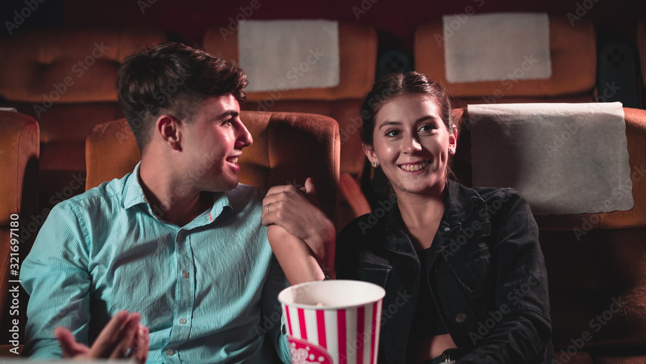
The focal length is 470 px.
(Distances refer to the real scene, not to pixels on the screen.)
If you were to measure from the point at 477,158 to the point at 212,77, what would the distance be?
77 centimetres

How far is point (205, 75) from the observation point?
3.59 ft

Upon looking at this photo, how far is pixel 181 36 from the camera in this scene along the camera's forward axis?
252 cm

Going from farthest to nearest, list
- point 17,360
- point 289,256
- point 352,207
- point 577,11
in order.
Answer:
point 577,11
point 352,207
point 289,256
point 17,360

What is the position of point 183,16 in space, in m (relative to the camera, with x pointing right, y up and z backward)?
(-0.77, 0.91, -2.57)

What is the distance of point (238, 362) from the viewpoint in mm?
1058

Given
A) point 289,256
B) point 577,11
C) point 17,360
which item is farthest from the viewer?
point 577,11

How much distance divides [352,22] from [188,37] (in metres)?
0.92

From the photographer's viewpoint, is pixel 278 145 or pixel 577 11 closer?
pixel 278 145

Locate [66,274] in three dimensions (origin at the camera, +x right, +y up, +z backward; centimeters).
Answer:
(-52, -19, -95)

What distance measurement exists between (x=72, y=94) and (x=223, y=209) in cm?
155

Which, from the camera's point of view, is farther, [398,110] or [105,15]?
[105,15]

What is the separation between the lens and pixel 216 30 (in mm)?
2258

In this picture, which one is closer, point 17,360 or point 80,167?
point 17,360

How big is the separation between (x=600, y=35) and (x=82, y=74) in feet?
8.14

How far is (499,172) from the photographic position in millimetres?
1352

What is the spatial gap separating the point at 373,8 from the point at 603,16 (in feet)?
3.87

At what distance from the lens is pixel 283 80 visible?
7.30 feet

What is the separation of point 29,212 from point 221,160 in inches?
27.4

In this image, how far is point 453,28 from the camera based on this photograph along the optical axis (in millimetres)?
2170

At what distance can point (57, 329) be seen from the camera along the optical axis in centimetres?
62

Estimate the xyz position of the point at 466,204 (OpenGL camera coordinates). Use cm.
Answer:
(36, -6, -118)

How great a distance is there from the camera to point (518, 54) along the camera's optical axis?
213 cm
